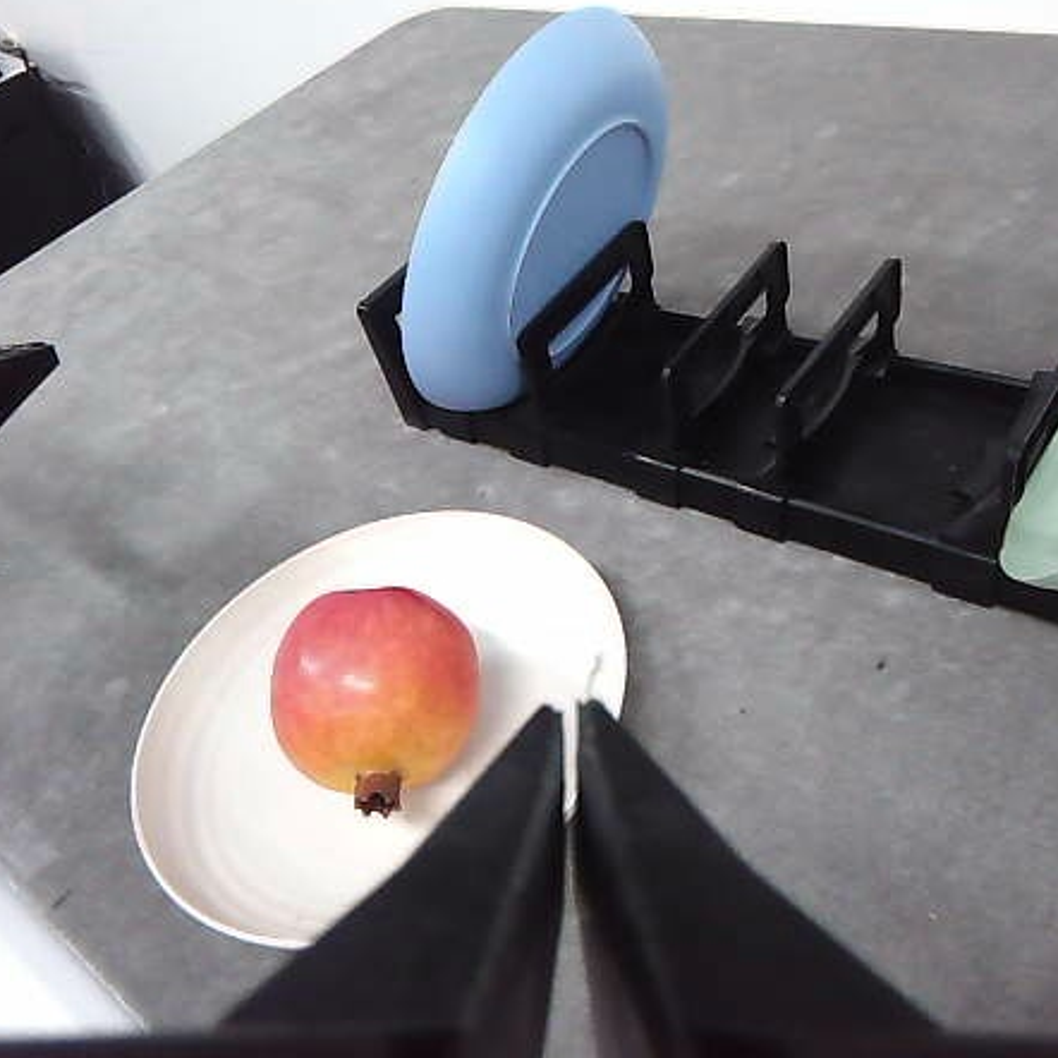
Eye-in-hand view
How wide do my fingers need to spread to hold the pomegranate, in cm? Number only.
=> 7.9
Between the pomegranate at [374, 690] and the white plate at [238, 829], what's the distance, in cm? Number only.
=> 9.1
